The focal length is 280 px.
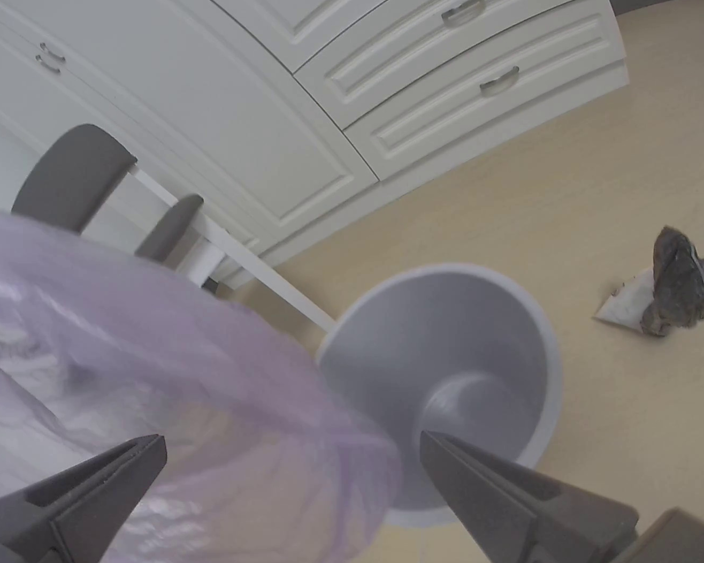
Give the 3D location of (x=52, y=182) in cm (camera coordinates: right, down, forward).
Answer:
(-67.5, -25.4, 38.8)

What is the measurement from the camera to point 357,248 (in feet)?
2.664

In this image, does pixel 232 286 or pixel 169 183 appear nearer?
pixel 169 183

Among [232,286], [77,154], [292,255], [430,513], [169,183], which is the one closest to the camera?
[430,513]

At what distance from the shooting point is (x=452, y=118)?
0.645 meters

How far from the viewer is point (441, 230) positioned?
651 millimetres

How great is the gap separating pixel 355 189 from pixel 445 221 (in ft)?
0.926

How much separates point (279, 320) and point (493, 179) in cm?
69.7

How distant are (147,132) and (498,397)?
3.339ft

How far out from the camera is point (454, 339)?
13.28 inches

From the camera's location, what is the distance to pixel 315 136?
26.69 inches

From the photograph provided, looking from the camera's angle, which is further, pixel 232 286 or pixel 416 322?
pixel 232 286

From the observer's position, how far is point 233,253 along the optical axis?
1.208ft

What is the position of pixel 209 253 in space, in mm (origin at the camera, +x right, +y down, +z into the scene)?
(-195, -42, 352)

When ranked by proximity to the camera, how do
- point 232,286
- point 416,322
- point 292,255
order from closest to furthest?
point 416,322, point 292,255, point 232,286

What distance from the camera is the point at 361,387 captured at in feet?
1.089

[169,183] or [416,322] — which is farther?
[169,183]

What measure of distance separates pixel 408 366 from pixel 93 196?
0.745 meters

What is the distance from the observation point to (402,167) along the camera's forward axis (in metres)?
0.751

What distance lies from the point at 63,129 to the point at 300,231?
2.949 feet

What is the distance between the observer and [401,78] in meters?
0.570

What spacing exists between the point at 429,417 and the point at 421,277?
0.815 feet

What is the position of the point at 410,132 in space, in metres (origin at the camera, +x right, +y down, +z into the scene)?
(0.160, -0.374, 0.675)
